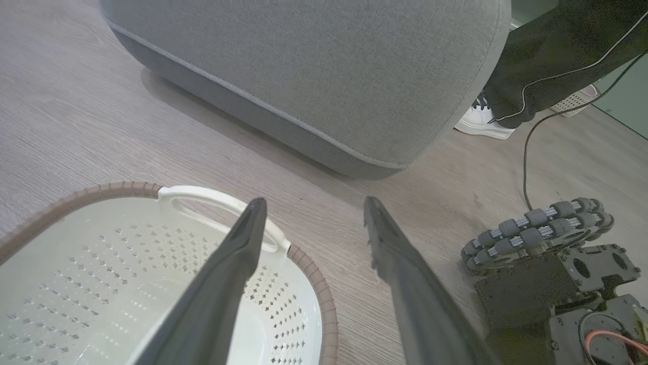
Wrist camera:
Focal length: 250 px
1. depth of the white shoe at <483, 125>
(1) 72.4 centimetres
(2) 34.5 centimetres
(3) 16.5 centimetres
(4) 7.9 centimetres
(1) 72.4 centimetres
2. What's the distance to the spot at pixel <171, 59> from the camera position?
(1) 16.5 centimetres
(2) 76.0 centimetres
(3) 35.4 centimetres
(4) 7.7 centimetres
(3) 35.4 centimetres
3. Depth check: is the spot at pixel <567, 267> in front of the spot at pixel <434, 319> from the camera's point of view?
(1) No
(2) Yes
(1) No
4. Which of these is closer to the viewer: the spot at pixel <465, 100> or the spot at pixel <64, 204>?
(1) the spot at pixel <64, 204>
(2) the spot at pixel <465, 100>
(1) the spot at pixel <64, 204>
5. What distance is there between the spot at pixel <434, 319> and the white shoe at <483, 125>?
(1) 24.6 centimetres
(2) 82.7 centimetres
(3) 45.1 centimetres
(2) 82.7 centimetres
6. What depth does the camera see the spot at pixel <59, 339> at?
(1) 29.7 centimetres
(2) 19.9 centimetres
(2) 19.9 centimetres
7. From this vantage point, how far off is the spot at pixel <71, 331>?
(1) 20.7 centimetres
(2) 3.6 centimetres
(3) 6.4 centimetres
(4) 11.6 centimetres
(1) 20.7 centimetres
